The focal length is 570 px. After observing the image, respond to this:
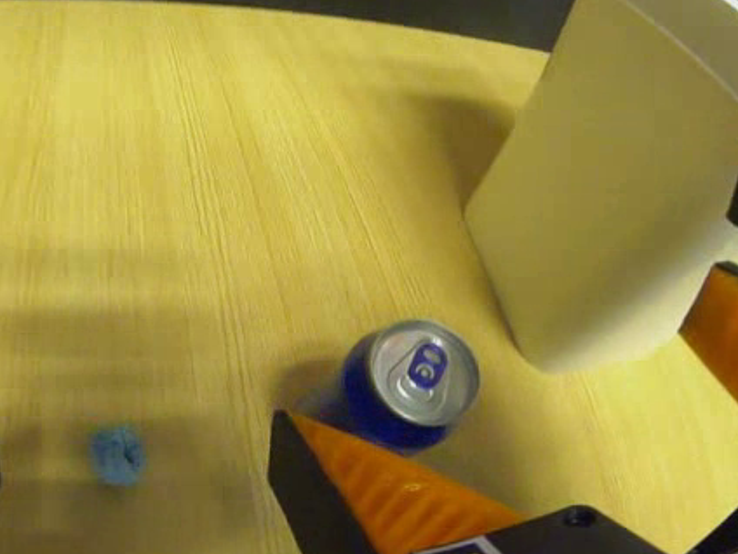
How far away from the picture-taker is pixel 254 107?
1.471 ft

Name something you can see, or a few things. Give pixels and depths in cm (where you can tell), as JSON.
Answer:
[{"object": "pop can", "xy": [415, 377]}, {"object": "small blue crumpled paper", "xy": [115, 455]}, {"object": "desktop", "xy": [58, 164], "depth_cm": 33.3}]

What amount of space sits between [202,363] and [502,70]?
1.914ft

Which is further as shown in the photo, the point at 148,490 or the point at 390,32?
the point at 390,32

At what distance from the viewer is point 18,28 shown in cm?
40.5

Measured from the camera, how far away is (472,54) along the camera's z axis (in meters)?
0.676

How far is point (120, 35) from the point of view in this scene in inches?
17.78

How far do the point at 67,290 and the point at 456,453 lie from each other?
0.816ft

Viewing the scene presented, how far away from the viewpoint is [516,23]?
0.689 m

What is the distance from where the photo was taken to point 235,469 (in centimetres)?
25.6

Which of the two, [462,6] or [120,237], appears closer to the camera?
[120,237]

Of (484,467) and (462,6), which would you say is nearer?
(484,467)

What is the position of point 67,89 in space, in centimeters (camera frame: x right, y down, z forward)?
(-24.0, -17.5, 38.2)

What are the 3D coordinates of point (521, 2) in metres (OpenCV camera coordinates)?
(0.241, -0.382, 0.655)

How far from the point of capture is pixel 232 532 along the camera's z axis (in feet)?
0.769

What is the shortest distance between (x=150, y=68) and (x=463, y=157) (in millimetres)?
304

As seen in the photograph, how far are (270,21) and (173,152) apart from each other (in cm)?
28.1

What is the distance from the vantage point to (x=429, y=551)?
0.310 feet
